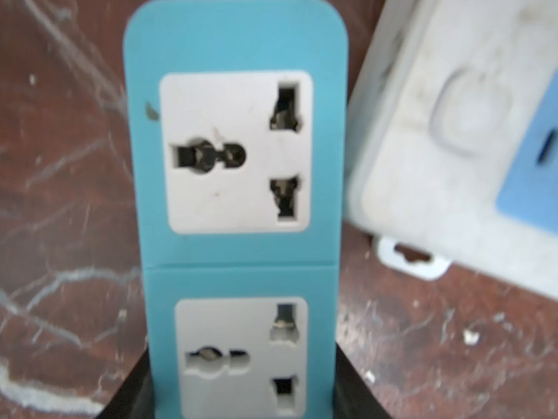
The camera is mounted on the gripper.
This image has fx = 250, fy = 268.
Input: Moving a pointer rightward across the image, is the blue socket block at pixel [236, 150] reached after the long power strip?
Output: No.
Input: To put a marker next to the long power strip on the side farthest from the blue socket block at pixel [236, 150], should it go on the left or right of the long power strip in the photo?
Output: Right.
